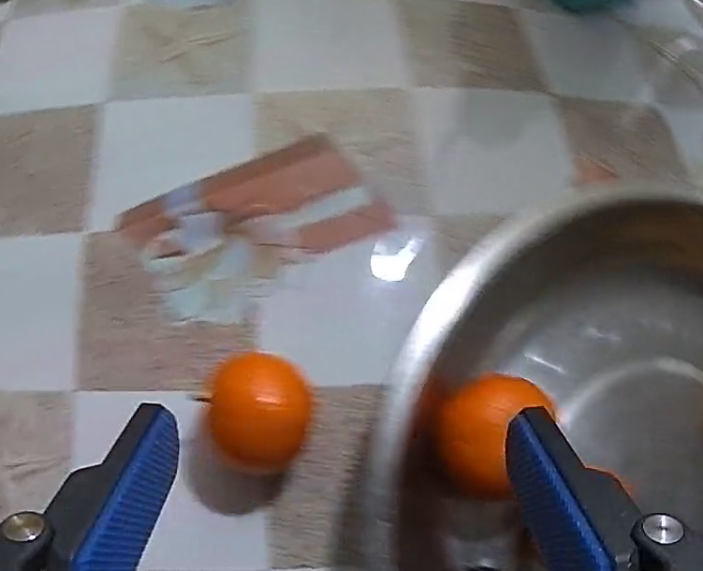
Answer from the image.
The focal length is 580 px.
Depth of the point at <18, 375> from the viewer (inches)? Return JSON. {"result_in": 7.2}
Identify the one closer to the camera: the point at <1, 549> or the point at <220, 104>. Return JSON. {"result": "point at <1, 549>"}
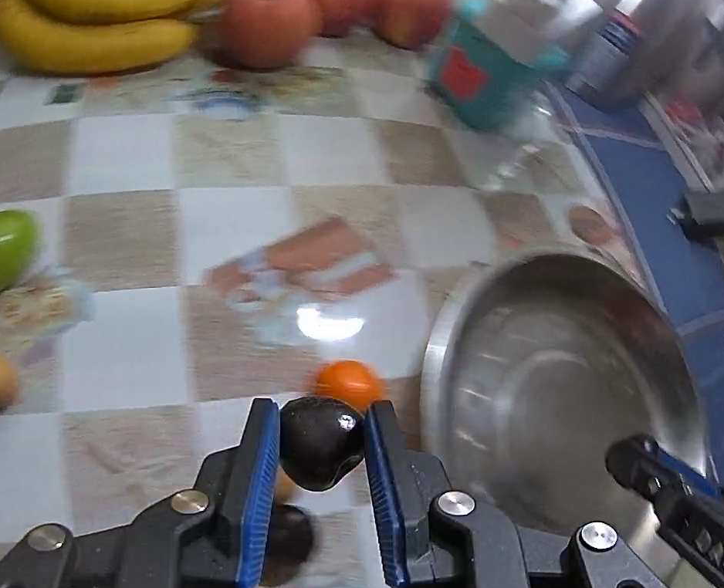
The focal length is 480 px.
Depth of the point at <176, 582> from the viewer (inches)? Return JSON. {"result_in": 2.2}
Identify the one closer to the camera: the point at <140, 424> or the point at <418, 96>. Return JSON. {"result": "point at <140, 424>"}
